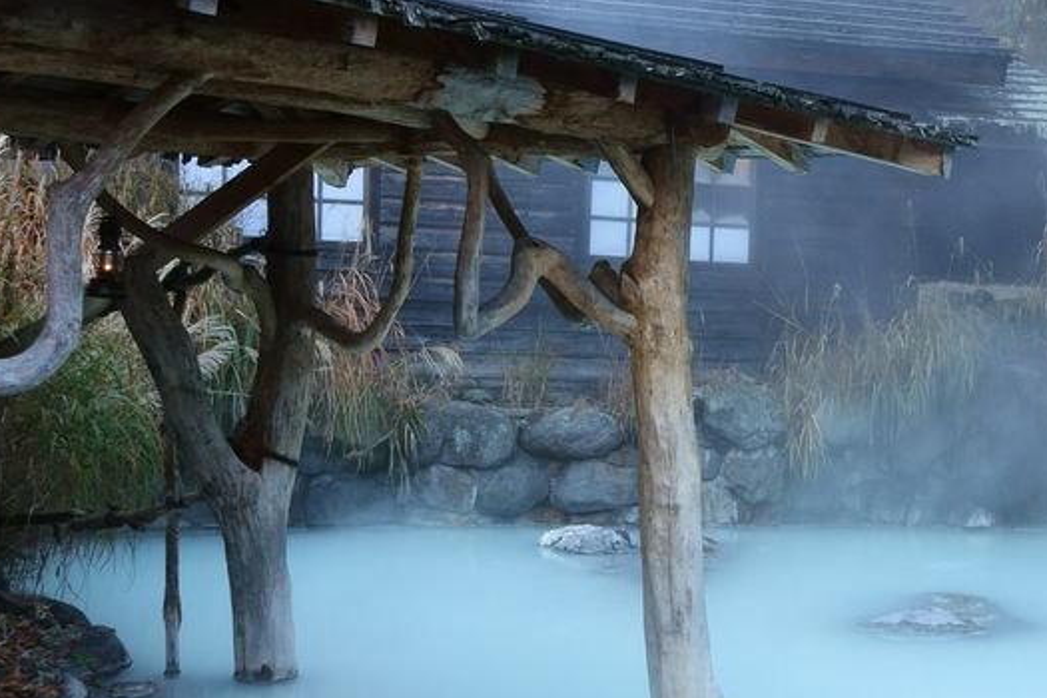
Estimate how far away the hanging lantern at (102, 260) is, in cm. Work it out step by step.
Edges: (113, 215), (101, 298)
True size ≈ 30.4 cm
Size in pixels = √((113 − 101)² + (298 − 215)²) = 84 px
Focal length ≈ 1480 px
Depth = focal length × true size / size in pixels = 1480 × 30.4 / 84 = 535.6 cm
